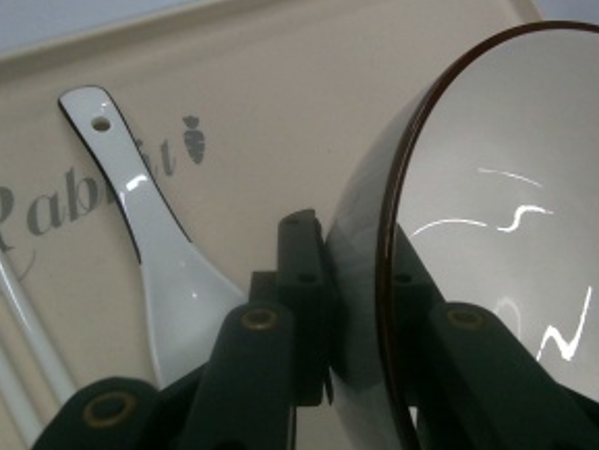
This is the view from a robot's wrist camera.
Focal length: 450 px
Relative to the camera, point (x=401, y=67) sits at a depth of 23.8 cm.
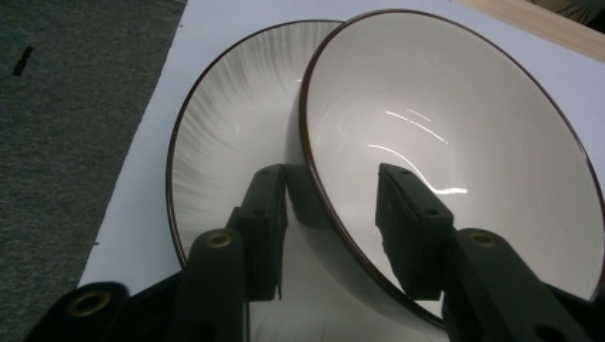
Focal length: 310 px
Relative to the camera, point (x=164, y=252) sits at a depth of 12.7 cm.
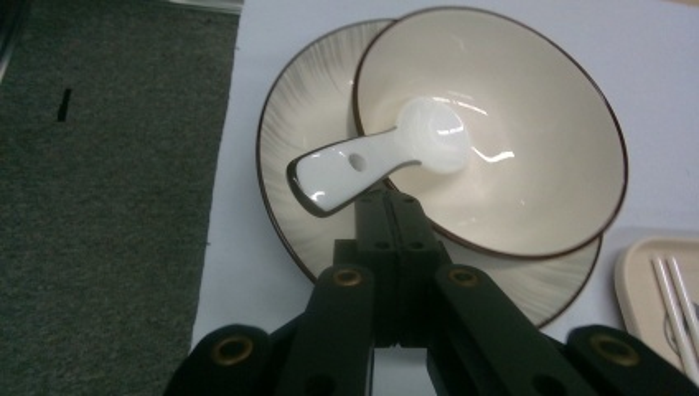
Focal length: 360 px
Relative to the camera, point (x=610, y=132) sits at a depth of 15.0 cm.
